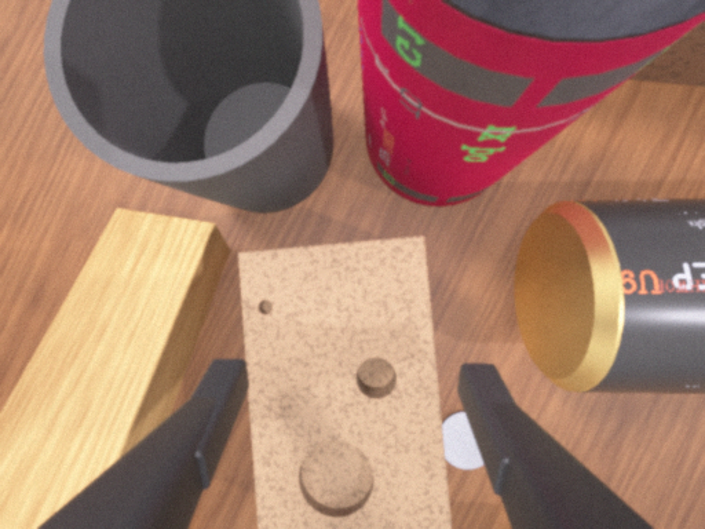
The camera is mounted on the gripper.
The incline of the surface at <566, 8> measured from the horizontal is 45 degrees.
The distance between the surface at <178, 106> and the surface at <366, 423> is 0.14 m.
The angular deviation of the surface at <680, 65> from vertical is 0 degrees.
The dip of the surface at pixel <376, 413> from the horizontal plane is 0 degrees.
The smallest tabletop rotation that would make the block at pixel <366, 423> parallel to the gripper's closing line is 84 degrees.
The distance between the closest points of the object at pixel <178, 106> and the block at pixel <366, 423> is 0.02 m.
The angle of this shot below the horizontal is 86 degrees.
